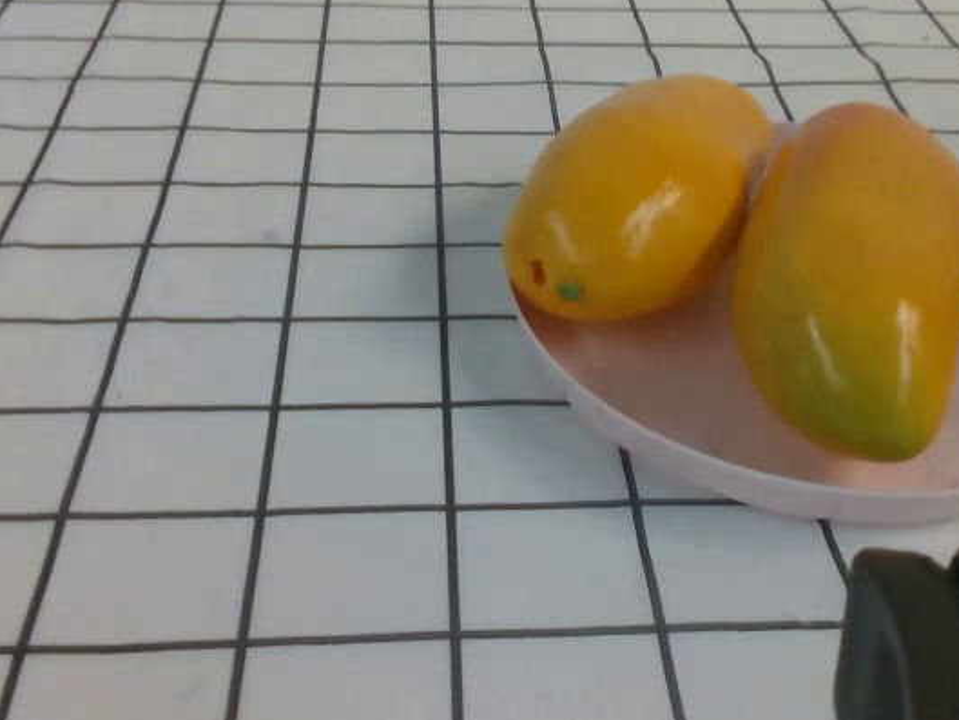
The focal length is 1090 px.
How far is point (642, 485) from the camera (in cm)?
29.2
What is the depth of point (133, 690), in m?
0.242
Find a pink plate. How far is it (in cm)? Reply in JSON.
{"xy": [658, 385], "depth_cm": 31.9}
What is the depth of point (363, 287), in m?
0.355
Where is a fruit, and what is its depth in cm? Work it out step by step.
Location: (626, 216)
Opposite edges: (539, 158), (736, 236)
Span in pixels = √((736 - 539)² + (236 - 158)²) = 212 px
True span ≈ 6.1 cm
Depth = focal length × true span / span in pixels = 1090 × 6.1 / 212 = 31.4 cm
